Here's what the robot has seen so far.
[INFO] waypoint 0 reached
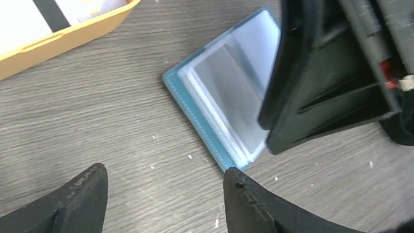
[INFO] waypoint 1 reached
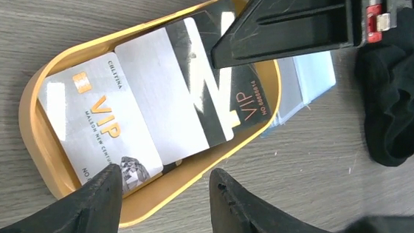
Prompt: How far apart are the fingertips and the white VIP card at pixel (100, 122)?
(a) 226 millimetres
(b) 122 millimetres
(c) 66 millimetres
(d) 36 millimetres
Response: c

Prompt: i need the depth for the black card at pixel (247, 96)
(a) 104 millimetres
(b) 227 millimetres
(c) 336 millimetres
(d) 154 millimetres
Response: b

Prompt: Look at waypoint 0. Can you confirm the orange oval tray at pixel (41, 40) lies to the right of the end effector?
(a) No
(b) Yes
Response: a

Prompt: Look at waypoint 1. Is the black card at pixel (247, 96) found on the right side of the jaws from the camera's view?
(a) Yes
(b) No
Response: a

